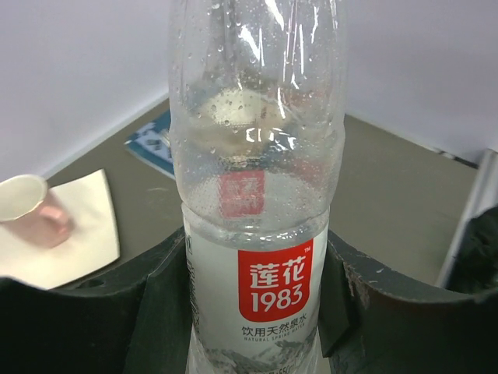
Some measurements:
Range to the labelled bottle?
Approx. 9 cm.
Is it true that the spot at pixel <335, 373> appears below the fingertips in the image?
Yes.
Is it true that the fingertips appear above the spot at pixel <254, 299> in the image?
Yes.
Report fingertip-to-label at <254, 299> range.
Approx. 6 cm.
